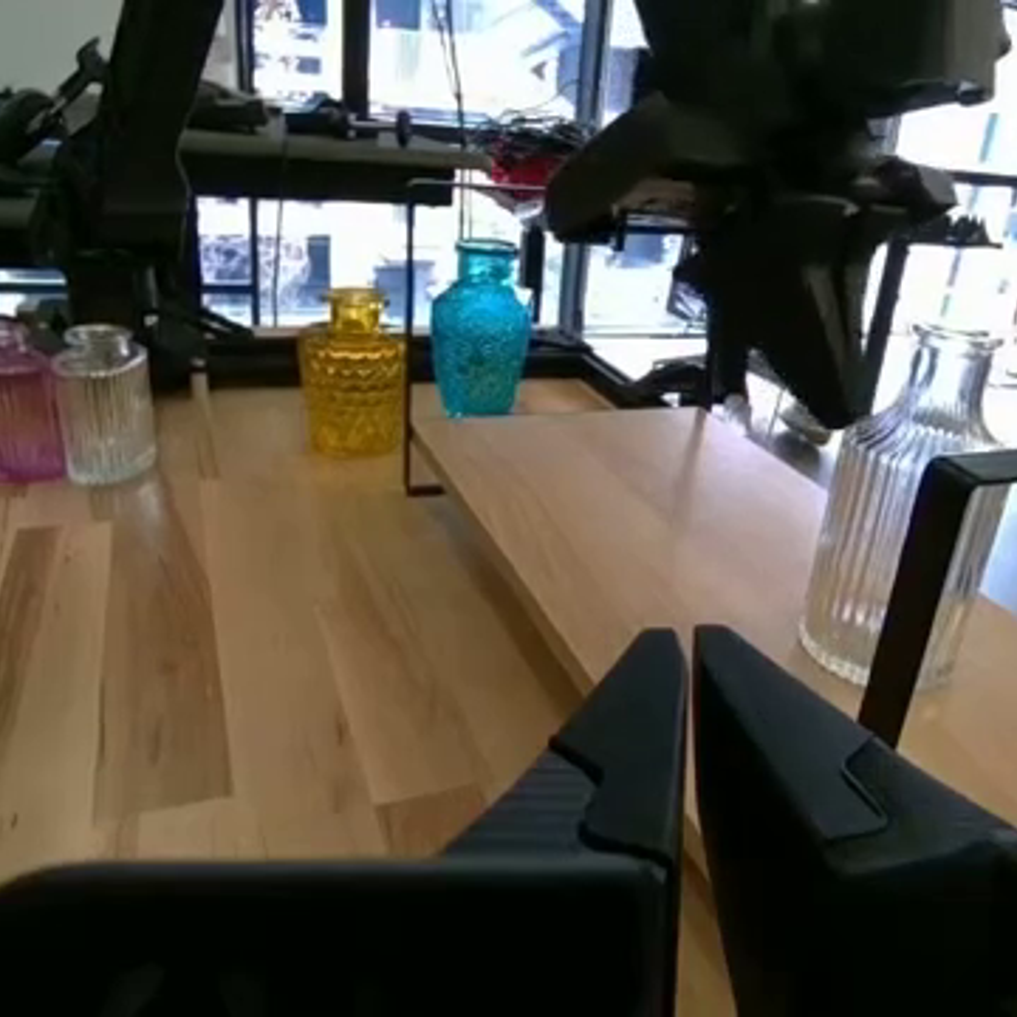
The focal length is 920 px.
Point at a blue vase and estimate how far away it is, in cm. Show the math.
Position in the image: (478, 312)
Edge pixels: (433, 329), (529, 329)
Apparent size = 529 − 433 = 96 px
Real size ≈ 6.8 cm
Distance from the camera = focal length × real size ÷ apparent size = 920 × 6.8 ÷ 96 = 65.2 cm
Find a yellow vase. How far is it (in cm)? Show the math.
Position in the image: (351, 357)
Edge pixels: (353, 289), (353, 456)
Apparent size = 456 − 289 = 167 px
Real size ≈ 11.4 cm
Distance from the camera = focal length × real size ÷ apparent size = 920 × 11.4 ÷ 167 = 62.8 cm
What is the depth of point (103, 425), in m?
0.52
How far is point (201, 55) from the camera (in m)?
0.53
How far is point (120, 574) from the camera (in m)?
0.44
